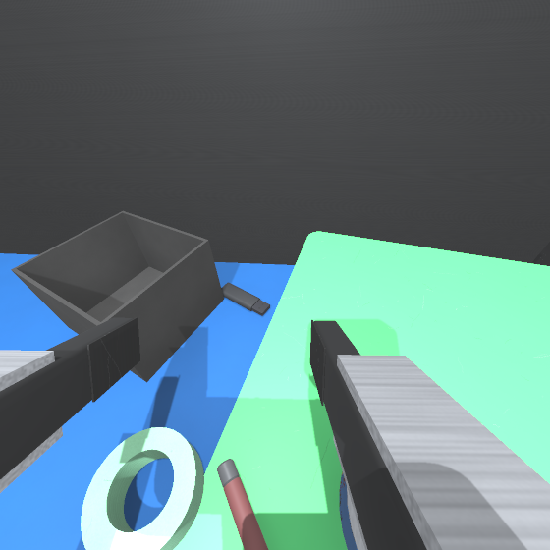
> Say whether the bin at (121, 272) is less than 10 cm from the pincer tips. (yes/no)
no
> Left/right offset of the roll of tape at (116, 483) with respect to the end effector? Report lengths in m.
left 0.056 m
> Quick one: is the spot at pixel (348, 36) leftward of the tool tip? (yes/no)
no
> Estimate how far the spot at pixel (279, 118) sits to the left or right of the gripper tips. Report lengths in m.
right 0.033 m
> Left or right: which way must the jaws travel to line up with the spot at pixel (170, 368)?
left
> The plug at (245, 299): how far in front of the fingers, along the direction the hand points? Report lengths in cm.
10.2 cm
